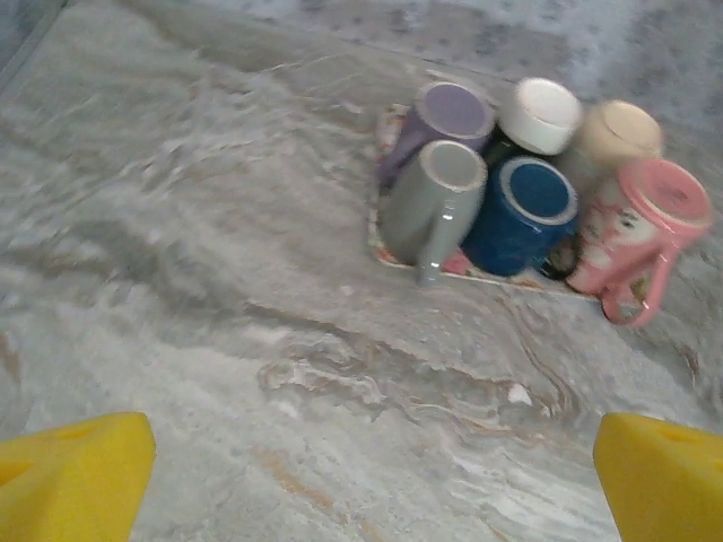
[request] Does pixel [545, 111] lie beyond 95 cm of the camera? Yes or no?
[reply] No.
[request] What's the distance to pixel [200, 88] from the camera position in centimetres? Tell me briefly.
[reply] It's 48.5 cm away.
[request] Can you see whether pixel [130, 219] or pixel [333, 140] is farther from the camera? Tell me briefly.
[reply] I'd go with pixel [333, 140].
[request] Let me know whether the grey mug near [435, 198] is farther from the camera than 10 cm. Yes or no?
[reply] Yes.
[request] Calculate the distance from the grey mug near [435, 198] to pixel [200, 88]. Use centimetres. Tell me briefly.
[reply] Around 30.7 cm.
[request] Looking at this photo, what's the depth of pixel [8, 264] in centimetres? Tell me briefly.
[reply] The depth is 35.7 cm.
